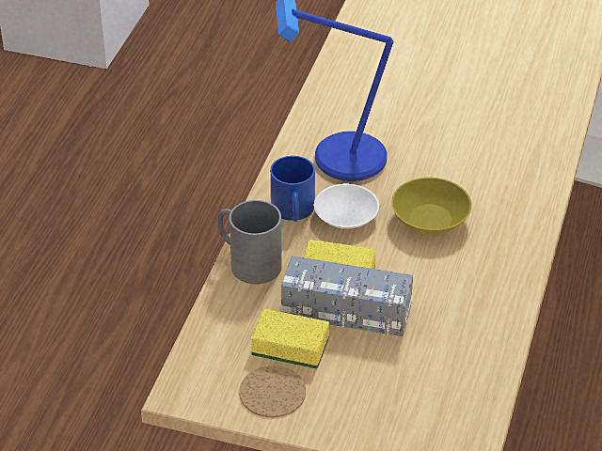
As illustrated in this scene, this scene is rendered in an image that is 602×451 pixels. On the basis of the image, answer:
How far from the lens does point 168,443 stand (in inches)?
134.81

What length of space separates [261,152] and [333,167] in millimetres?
1493

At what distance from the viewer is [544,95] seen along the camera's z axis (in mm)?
2865

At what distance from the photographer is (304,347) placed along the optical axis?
7.688 feet

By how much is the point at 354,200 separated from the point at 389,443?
1.731 feet

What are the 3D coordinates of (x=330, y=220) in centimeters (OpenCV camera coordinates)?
(5.0, -0.9, 260.4)

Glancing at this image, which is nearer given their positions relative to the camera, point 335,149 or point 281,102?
point 335,149

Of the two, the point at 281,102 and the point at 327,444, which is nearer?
the point at 327,444

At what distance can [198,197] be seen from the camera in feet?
13.22

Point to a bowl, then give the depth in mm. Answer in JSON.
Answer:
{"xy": [431, 205], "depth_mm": 2633}

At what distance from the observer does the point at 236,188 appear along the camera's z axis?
4.06 m

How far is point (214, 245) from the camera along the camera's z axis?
153.38 inches

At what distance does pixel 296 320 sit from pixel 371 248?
0.20 metres

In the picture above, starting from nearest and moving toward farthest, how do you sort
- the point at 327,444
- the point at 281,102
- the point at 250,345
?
the point at 327,444 < the point at 250,345 < the point at 281,102

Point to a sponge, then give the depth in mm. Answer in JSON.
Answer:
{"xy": [290, 338], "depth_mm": 2356}

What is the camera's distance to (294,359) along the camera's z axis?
2.36 metres

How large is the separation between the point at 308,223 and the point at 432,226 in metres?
0.21

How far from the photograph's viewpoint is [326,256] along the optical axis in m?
2.49

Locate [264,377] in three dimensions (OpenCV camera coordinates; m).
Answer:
(-0.055, 0.229, 2.344)
